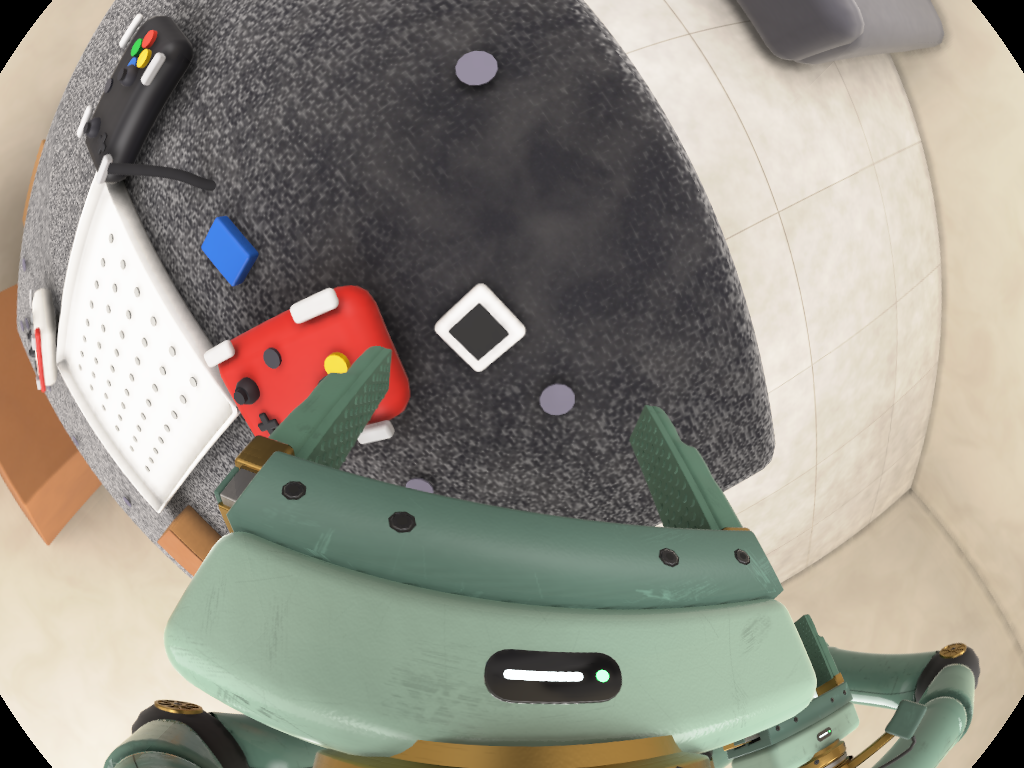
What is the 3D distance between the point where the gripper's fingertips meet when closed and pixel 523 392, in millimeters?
136

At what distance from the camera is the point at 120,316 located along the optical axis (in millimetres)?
249

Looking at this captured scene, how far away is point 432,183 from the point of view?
0.711 feet

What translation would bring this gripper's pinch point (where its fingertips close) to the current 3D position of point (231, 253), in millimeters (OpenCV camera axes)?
(-232, -112, 67)

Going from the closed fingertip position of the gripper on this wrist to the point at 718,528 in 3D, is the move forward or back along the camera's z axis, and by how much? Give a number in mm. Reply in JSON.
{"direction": "back", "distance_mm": 64}

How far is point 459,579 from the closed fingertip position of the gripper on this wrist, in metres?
0.107

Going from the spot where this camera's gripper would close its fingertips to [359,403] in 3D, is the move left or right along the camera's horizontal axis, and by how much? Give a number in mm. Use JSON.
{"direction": "left", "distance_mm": 54}

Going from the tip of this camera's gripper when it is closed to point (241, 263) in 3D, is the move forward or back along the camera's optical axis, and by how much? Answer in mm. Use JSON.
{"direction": "forward", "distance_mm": 71}

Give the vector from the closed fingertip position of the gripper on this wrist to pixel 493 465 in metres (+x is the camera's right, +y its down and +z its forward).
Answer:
(-0.019, 0.069, 0.171)

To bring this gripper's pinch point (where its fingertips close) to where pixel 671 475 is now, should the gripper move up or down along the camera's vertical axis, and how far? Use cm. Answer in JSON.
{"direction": "down", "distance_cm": 2.7}

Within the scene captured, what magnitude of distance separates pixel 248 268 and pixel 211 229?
0.052 m

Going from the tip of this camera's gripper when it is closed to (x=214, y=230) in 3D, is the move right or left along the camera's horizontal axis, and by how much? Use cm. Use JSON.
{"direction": "left", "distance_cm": 25.0}

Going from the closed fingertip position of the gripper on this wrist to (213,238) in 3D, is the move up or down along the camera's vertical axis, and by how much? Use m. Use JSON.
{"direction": "up", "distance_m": 0.127}

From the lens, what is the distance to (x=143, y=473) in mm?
374

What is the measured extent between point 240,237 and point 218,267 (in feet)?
0.110

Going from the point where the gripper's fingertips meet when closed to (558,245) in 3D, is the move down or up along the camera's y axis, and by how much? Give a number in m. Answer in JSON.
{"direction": "up", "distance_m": 0.102}

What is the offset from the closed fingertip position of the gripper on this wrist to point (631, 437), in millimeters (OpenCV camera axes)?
(53, 19, 7)

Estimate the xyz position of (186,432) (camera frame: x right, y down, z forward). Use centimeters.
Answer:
(-40.9, 6.1, 32.0)

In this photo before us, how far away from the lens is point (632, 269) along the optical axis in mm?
242

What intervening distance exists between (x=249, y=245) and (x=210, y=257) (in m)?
0.042
